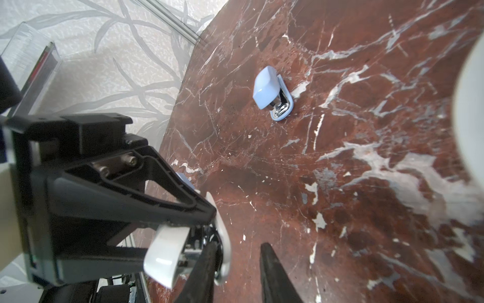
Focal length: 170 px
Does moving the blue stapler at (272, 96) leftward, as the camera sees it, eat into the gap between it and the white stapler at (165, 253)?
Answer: yes
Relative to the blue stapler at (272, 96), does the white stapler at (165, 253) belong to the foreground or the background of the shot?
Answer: the foreground
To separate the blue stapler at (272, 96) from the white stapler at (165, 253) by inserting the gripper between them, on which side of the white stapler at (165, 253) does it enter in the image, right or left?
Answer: right
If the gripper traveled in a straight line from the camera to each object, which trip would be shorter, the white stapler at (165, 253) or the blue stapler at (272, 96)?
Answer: the white stapler
